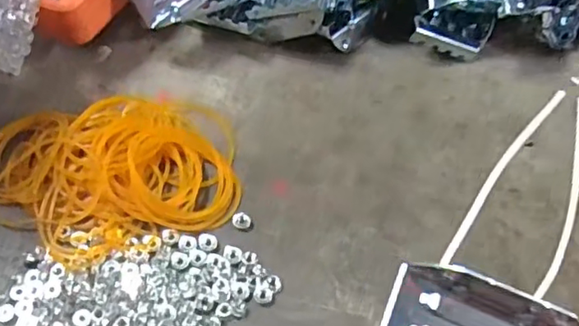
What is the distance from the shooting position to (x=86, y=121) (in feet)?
1.035

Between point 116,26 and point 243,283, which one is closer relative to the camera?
point 243,283

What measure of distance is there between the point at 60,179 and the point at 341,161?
0.500 ft

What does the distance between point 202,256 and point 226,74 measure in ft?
0.420

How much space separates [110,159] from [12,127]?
2.95 inches

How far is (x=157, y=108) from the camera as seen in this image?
0.332 meters

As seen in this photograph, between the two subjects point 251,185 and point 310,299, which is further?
point 251,185

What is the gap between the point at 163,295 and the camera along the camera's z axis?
271mm

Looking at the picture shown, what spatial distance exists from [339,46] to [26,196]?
0.206m

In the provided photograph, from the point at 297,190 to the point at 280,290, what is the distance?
60mm

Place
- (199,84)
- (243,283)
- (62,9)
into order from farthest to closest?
(199,84), (62,9), (243,283)

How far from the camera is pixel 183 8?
1.145 ft

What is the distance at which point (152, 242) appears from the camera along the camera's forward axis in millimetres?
289

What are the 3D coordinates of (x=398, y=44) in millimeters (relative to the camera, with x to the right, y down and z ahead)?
(66, -73, 388)

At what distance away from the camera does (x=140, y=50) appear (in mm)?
372

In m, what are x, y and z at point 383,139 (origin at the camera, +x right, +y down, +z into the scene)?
(0.050, -0.013, 0.341)

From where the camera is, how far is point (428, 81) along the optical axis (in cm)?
36.7

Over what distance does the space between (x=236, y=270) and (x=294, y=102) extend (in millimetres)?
117

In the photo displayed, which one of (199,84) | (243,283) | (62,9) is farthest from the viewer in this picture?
(199,84)

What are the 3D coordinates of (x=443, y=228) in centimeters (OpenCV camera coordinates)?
(7.6, 3.4, 30.9)

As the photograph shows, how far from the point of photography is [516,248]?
30.9 cm

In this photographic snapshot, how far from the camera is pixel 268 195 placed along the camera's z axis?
0.316 metres

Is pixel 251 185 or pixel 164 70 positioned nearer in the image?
pixel 251 185
